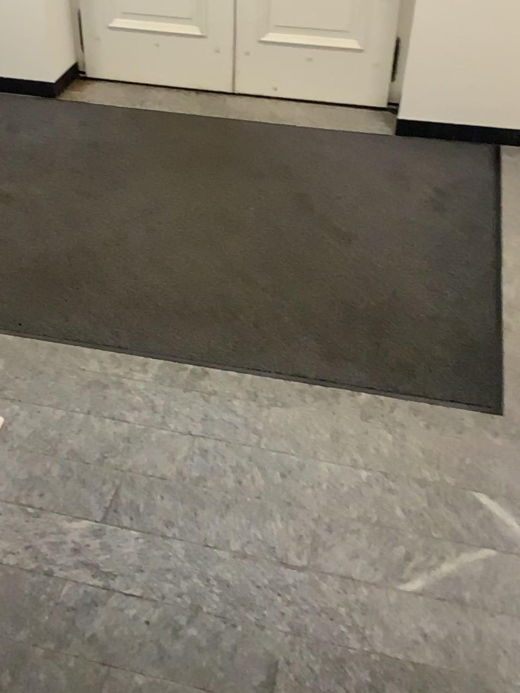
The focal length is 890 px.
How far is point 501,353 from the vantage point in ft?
10.6

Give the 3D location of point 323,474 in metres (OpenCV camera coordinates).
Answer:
(0.19, 0.39, 2.77)

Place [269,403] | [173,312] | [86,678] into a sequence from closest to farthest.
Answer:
[86,678] < [269,403] < [173,312]

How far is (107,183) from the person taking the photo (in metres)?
4.13

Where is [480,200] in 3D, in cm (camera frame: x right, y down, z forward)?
(102, -68, 412)

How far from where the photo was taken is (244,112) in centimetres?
480

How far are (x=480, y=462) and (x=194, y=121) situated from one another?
265 cm

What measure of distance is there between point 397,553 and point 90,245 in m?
1.89

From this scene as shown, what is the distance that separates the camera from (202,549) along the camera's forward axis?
8.29 ft

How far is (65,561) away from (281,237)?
5.97 ft

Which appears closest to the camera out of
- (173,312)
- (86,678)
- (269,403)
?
(86,678)

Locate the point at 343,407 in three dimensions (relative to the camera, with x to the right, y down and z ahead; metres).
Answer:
(0.28, 0.20, 3.01)

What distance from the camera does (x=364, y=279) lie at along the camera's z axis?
3.58 meters

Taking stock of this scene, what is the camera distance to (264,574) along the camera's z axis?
2.47m

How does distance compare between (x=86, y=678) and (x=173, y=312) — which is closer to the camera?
(x=86, y=678)

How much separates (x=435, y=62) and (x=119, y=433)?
2528 mm

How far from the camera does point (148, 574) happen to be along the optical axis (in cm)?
246

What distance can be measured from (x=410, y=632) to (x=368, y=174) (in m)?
2.48

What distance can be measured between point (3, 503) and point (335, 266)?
65.9 inches

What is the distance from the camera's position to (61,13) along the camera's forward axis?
15.0 feet

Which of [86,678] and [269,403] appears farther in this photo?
[269,403]

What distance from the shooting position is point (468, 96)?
4.34m
